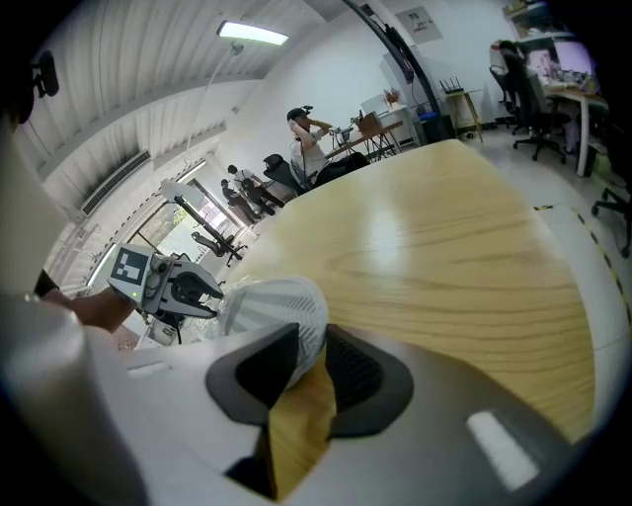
Who's farther from the camera here, the spot at pixel (264, 251) or the spot at pixel (206, 198)?
the spot at pixel (206, 198)
From the viewpoint of this shot, is the spot at pixel (389, 315) under 0.2 m away?
yes
The spot at pixel (331, 166) to the spot at pixel (256, 215), how far?
~3.50 m
Which is farther away in this picture, the spot at pixel (265, 115) or the spot at pixel (256, 215)?
the spot at pixel (256, 215)
What depth does the camera see the spot at pixel (282, 260) at?
~0.29 m
Please report the distance between the lens and the spot at pixel (331, 166).
~1.45 m
how far is it the spot at pixel (389, 315) to the spot at pixel (264, 251)
~0.34 m
